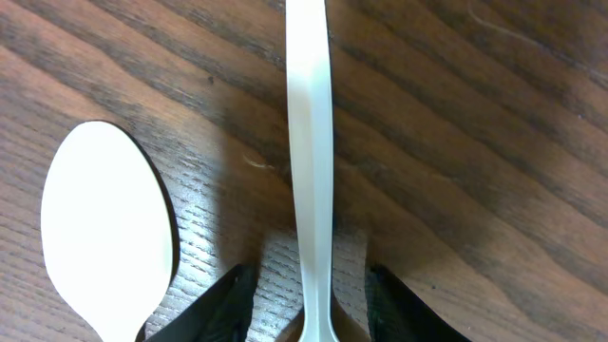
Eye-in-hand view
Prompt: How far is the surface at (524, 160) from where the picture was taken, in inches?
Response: Around 3.5 in.

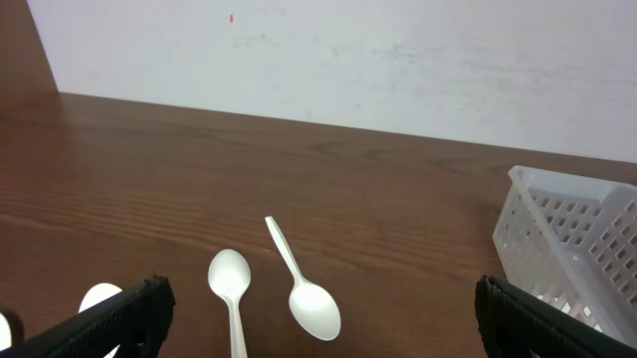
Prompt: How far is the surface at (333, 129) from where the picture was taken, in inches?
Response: Around 23.6 in.

